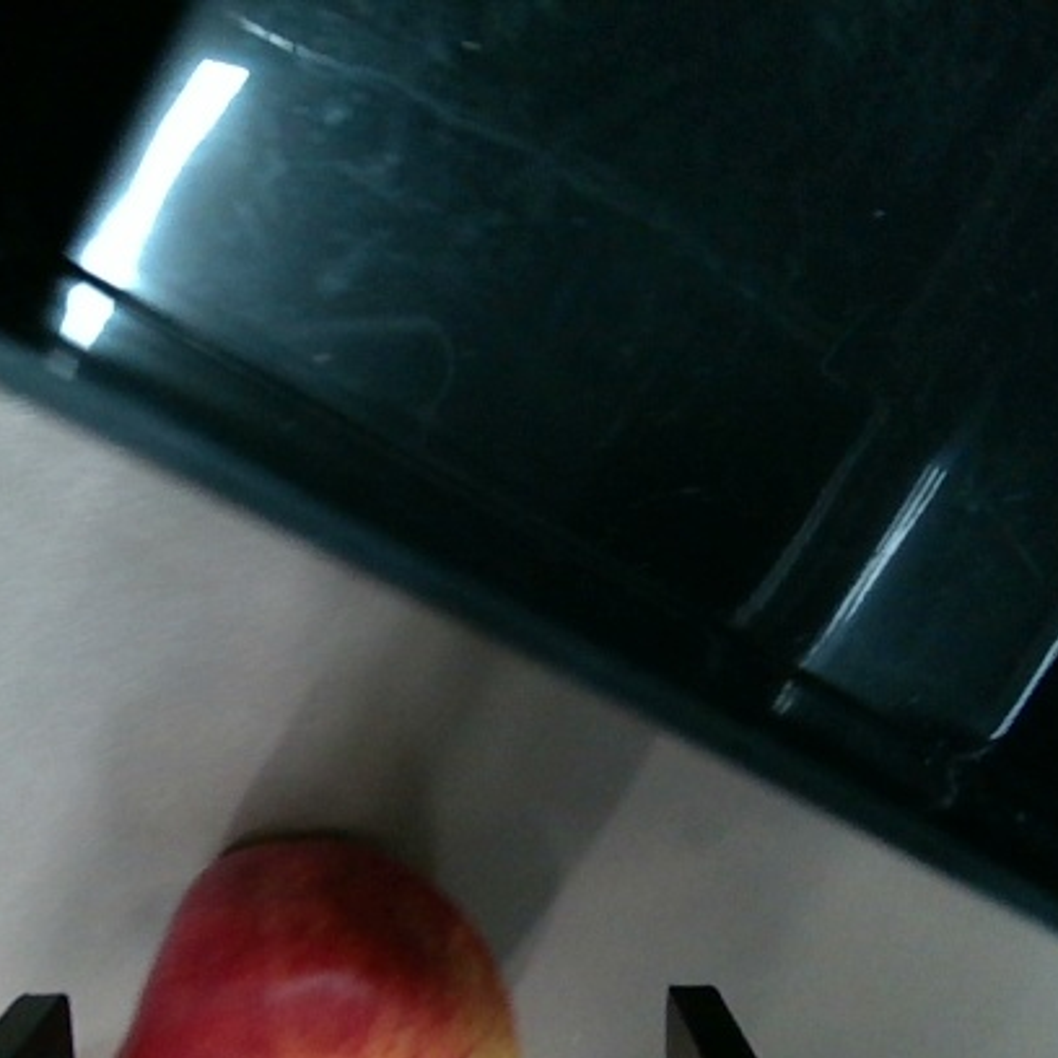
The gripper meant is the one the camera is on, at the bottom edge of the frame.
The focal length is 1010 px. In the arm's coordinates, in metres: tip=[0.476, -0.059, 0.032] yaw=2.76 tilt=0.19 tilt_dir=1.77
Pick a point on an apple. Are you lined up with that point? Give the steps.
Apple: pixel (309, 1051)
Where the gripper would land: (375, 1013)
Gap right in the image ~ -0.010 m
Gap up in the image ~ 0.008 m (measured parallel to the ground, though from here the point appears below the landing spot)
Image right, in the arm's axes = (cos(yaw), sin(yaw)) = (cos(2.76), sin(2.76)) = (-0.928, 0.372)
Image up, in the arm's axes = (-sin(yaw), cos(yaw)) = (-0.372, -0.928)
Move = gap right * image right + gap up * image up = -0.010 * (-0.928, 0.372) + 0.008 * (-0.372, -0.928) = (0.006, -0.011) m
Goal = tip + move = (0.476, -0.059) + (0.006, -0.011) = (0.482, -0.070) m
Distance to move = sqrt(0.006**2 + (-0.011)**2) = 0.013 m
Lined up (within 0.02 m)? 0.013 < 0.02, so yes
